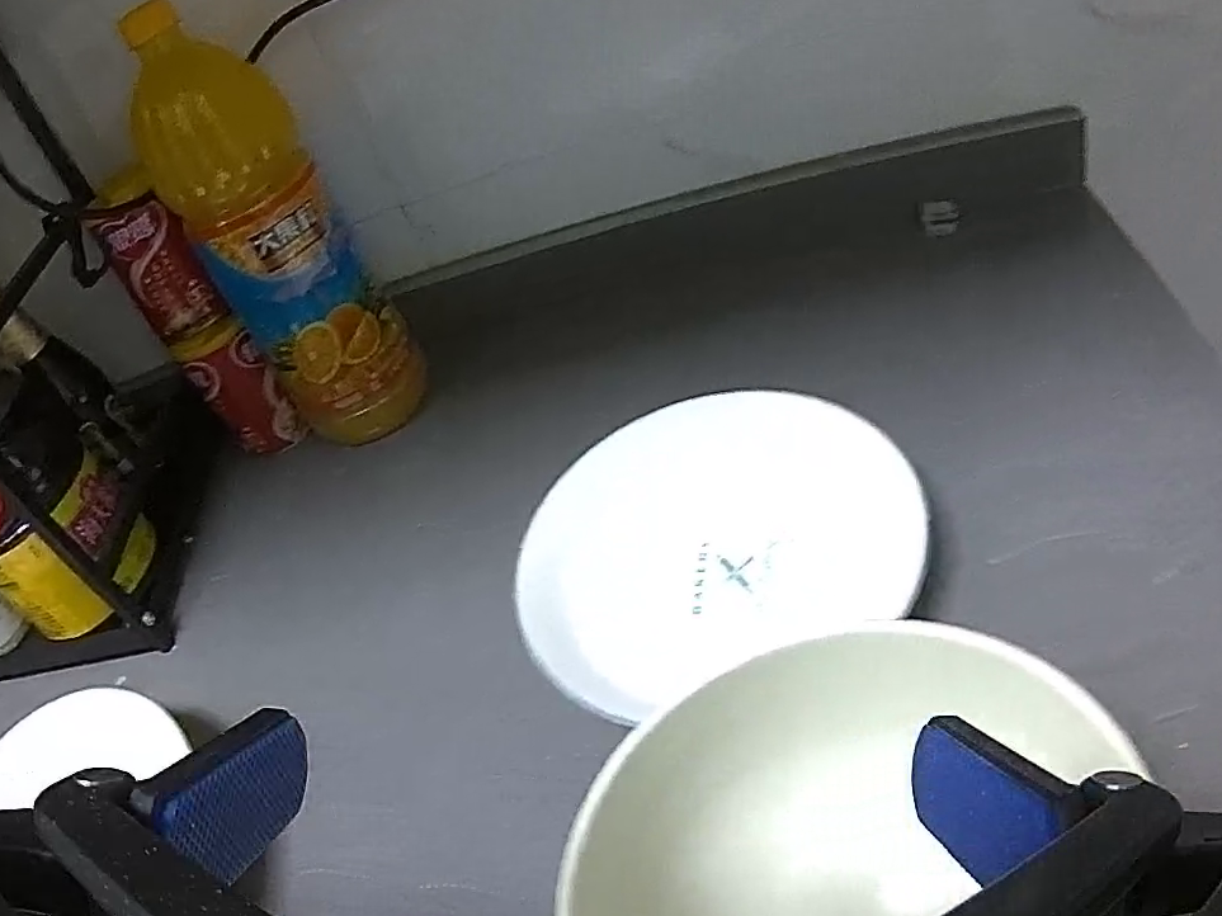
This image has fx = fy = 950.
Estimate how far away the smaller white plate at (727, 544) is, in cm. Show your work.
Real span ≈ 16.8 cm
Opposite edges: (516, 619), (908, 462)
Span in pixels = √((908 - 516)² + (619 - 462)²) = 422 px
Depth = focal length · real span / span in pixels = 950 · 16.8 / 422 = 37.8 cm
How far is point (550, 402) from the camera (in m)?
0.507
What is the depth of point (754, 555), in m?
0.388
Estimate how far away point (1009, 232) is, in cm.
48.4
